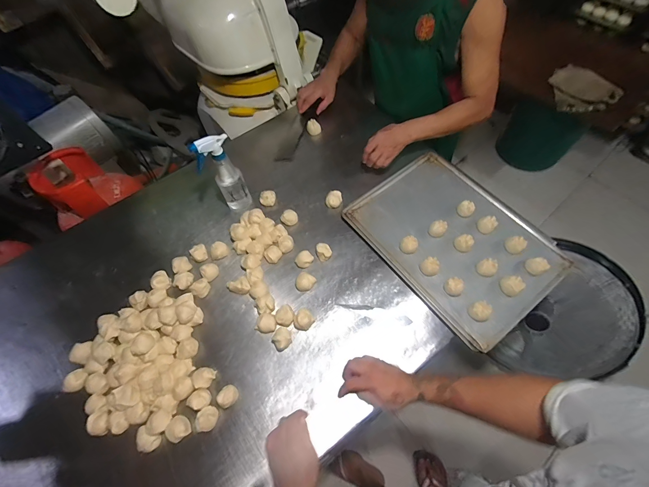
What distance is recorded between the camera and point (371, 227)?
784 millimetres

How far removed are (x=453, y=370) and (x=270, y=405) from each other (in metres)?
0.39

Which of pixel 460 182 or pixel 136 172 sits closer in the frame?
pixel 460 182

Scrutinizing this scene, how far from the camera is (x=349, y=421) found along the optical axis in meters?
0.61

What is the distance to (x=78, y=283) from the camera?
770mm

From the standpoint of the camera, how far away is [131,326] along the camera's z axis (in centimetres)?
67.1

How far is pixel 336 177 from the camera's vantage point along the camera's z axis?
887 mm

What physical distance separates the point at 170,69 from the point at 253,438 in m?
1.51

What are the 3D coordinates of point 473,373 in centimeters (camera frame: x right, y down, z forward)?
(30.6, 26.7, 62.6)

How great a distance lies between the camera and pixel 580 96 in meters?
1.35

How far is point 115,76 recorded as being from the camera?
1.42m

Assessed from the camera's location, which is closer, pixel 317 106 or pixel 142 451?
pixel 142 451

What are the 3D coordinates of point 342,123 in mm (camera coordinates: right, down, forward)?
(58, -391, 988)

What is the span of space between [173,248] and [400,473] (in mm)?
1264

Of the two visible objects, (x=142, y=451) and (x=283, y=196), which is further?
(x=283, y=196)

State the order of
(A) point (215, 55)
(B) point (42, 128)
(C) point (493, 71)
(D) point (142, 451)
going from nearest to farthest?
(D) point (142, 451)
(C) point (493, 71)
(A) point (215, 55)
(B) point (42, 128)

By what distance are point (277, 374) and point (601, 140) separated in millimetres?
1996

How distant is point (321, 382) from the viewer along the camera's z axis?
0.65 meters

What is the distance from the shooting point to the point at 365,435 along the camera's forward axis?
4.341 feet

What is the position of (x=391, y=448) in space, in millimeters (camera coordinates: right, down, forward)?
(286, 880, 1304)

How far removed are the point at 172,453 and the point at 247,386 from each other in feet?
0.61

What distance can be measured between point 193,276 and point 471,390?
0.65 m

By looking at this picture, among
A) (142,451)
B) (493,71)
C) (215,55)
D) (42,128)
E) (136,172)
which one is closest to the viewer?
(142,451)
